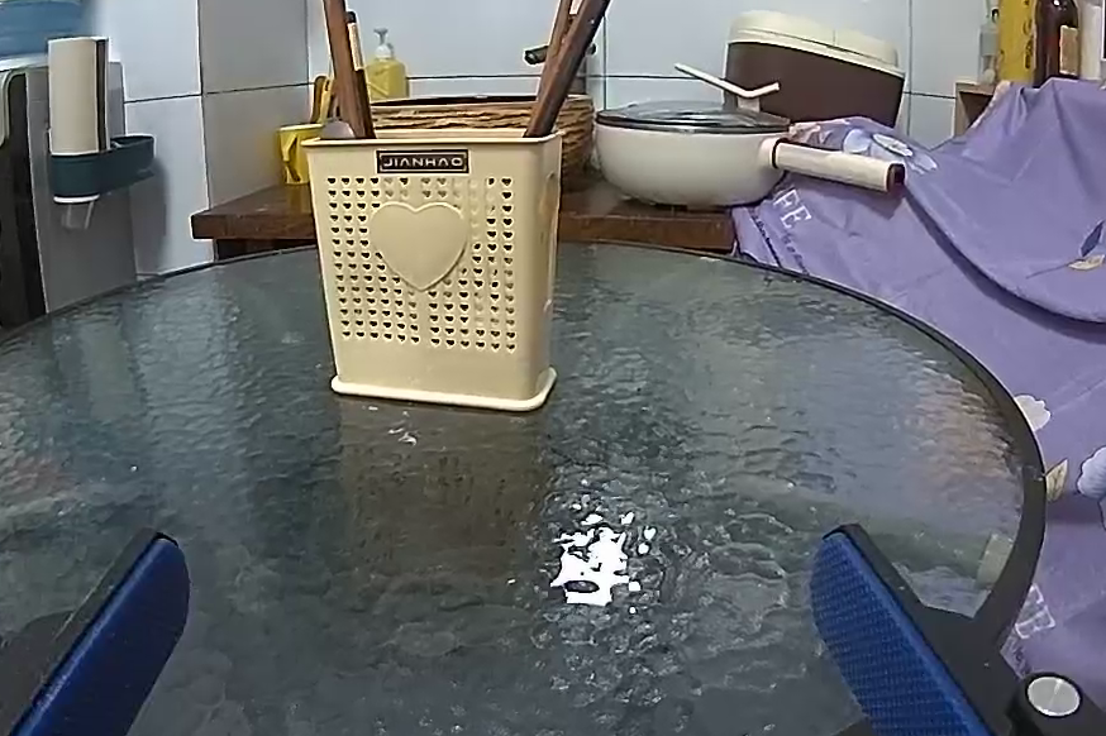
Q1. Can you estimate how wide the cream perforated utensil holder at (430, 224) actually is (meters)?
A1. 0.135

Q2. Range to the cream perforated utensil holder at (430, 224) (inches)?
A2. 16.7

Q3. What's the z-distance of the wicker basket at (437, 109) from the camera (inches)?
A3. 41.6

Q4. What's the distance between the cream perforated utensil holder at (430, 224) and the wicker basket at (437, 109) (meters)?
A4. 0.673

